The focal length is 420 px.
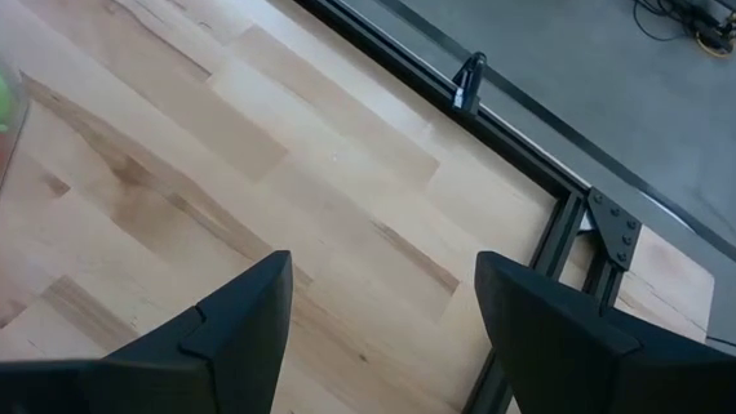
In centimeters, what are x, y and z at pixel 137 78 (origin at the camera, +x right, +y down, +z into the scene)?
(-19.1, -10.7, 33.8)

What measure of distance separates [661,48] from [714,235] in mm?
1064

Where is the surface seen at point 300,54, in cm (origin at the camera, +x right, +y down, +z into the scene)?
(-6.5, -14.6, 39.6)

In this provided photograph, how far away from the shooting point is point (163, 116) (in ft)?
1.087

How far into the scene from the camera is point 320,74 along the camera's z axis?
1.293ft

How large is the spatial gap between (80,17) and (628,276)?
54.6 centimetres

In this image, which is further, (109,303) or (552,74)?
(552,74)

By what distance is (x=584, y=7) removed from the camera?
217.2 centimetres

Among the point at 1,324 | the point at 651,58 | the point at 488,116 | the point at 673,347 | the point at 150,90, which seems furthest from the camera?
the point at 651,58

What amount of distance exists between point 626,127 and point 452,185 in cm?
188.0

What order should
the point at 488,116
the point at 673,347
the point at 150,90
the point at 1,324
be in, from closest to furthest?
the point at 673,347, the point at 1,324, the point at 150,90, the point at 488,116

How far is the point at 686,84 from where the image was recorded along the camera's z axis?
2159mm

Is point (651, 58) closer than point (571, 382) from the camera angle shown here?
No

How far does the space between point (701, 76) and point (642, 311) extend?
8.160 ft

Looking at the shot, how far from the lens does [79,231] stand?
28.2 cm

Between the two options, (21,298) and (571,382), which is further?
(21,298)

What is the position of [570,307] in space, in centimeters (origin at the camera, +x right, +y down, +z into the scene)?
(3.5, 1.8, 7.5)

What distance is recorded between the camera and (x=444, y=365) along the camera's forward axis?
323mm

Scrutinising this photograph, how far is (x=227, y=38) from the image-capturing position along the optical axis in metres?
0.378

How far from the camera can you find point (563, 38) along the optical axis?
2.023 meters

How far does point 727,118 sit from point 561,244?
244.9 cm

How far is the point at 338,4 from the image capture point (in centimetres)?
41.5

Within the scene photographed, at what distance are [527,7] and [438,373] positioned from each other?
2.163m
